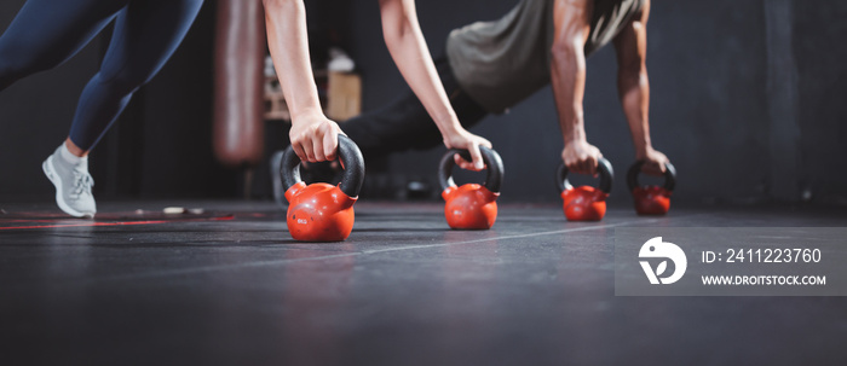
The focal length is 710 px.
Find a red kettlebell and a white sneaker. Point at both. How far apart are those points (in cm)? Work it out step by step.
Red kettlebell: pixel (323, 198), depth ≈ 132.3 cm
White sneaker: pixel (71, 186), depth ≈ 193.8 cm
Offset across the image ≈ 76.9 cm
Depth offset = 193.8 − 132.3 = 61.5 cm
Total distance = √(offset across the image² + depth offset²) = √(76.9² + 61.5²) = 98.5 cm
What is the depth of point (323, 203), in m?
1.315
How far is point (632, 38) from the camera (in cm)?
244.6
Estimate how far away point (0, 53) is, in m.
1.516
